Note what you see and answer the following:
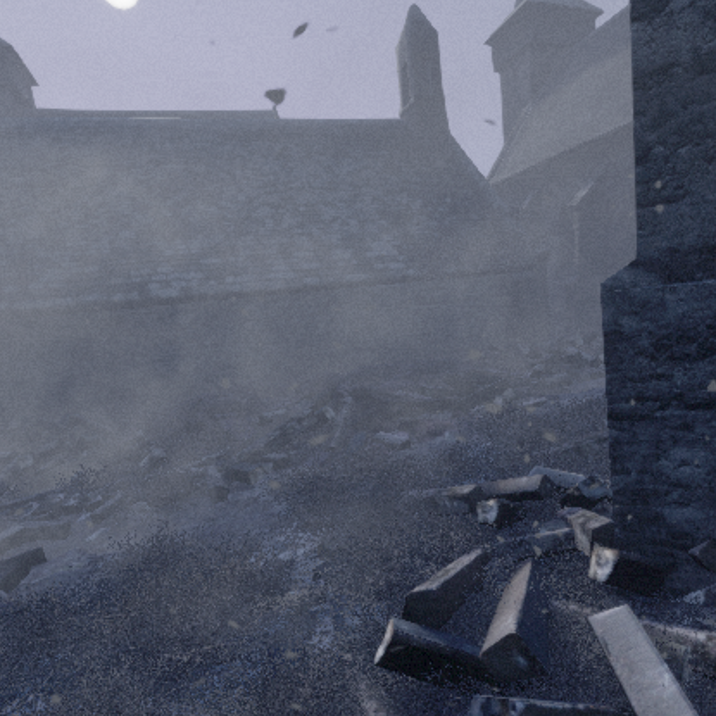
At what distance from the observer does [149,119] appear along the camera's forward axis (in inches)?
828

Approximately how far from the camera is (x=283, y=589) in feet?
14.1

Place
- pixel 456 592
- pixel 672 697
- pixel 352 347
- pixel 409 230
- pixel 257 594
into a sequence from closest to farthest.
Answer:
pixel 672 697 < pixel 456 592 < pixel 257 594 < pixel 352 347 < pixel 409 230

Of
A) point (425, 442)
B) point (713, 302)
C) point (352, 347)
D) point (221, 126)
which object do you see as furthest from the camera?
point (221, 126)

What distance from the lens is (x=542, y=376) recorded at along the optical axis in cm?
1216

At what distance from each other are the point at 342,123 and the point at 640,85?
20942 mm

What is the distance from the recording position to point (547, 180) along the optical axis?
2368 cm

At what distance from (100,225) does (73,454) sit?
31.4ft

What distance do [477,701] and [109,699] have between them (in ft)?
7.37

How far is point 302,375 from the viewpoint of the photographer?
615 inches

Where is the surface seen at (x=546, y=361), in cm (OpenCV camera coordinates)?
(461, 11, 1296)

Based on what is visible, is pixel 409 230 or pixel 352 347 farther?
pixel 409 230

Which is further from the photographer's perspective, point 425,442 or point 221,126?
point 221,126

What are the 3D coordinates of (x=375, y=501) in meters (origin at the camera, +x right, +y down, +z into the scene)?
(0.20, 1.47, 5.52)

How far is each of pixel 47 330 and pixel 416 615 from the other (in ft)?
47.1

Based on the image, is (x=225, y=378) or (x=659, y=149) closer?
(x=659, y=149)

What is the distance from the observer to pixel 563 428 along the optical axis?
7219 millimetres

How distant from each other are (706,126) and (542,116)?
26734 millimetres

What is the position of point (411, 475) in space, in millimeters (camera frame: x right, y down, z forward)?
(620, 1319, 5996)

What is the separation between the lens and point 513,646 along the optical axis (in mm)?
2343

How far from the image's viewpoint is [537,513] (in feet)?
15.6

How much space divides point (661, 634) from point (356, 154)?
20.3m

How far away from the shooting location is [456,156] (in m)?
21.5
